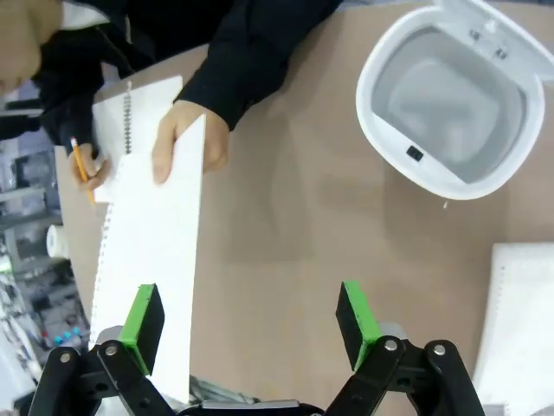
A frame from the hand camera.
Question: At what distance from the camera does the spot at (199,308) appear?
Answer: ~0.52 m

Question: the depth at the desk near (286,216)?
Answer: ~0.41 m

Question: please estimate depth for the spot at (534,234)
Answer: ~0.27 m

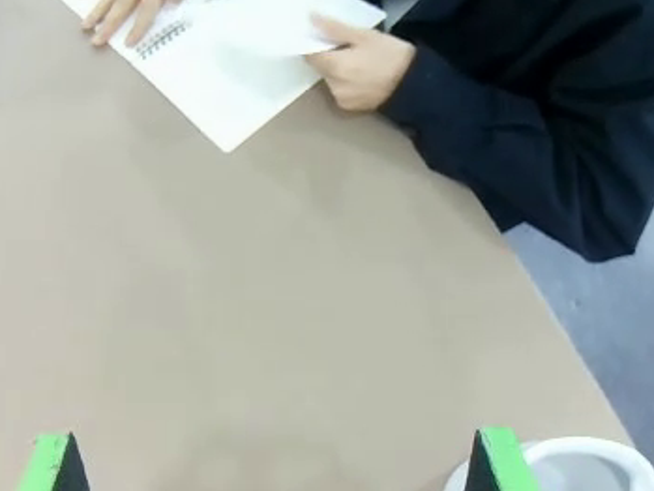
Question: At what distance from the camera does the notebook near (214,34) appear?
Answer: ~0.65 m

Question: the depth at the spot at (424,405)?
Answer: ~0.55 m

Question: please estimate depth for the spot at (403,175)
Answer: ~0.62 m

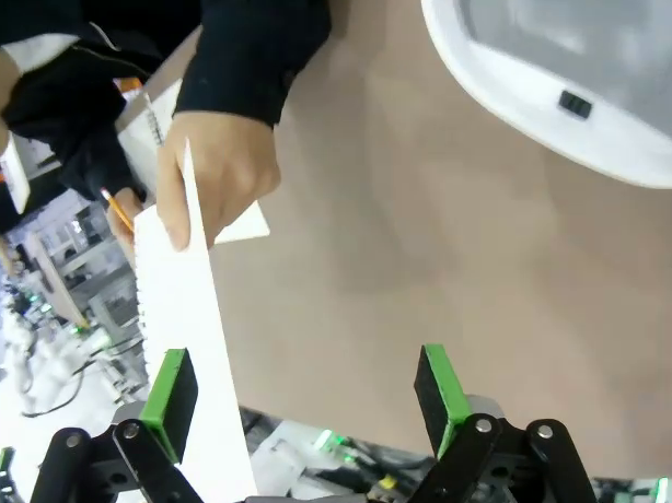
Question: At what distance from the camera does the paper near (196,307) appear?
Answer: ~0.21 m

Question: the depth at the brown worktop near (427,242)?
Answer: ~0.33 m

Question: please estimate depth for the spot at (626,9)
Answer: ~0.16 m

